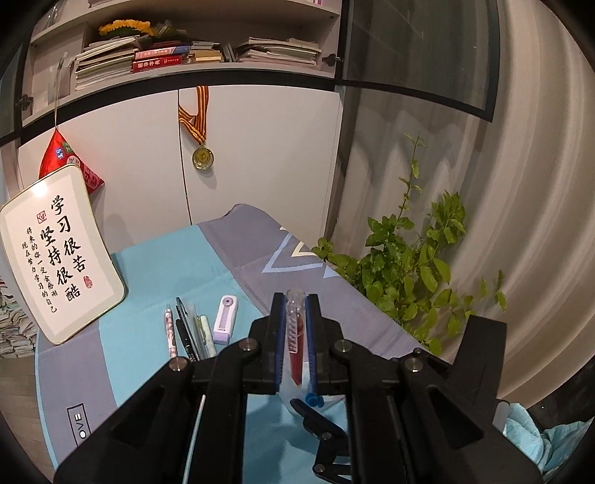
The distance from the camera to the point at <393, 110> comes out to 62.9 centimeters.
In camera coordinates, the point at <223, 68> has a depth of 44.7 centimeters.
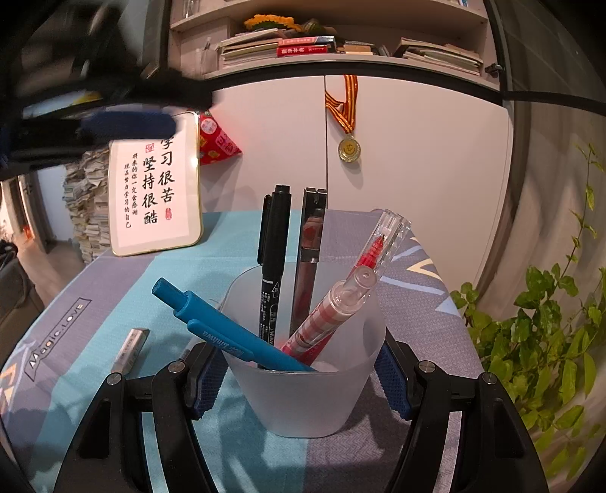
The distance from the camera to the point at <233, 410> comes out to 13.8 centimeters.
In camera coordinates, the point at <458, 186> has a depth of 50.0 centimeters.
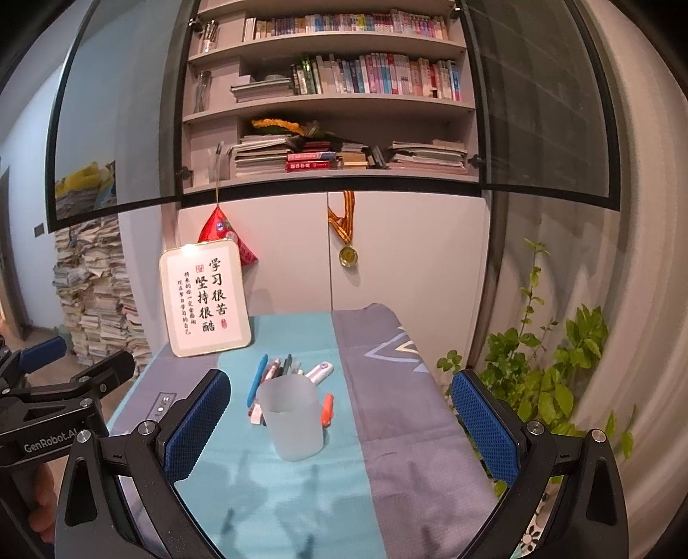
The distance from the camera to the point at <130, 267> comes out to 74.6 centimeters.
In camera coordinates, the point at <181, 288> has a depth of 50.5 centimeters.
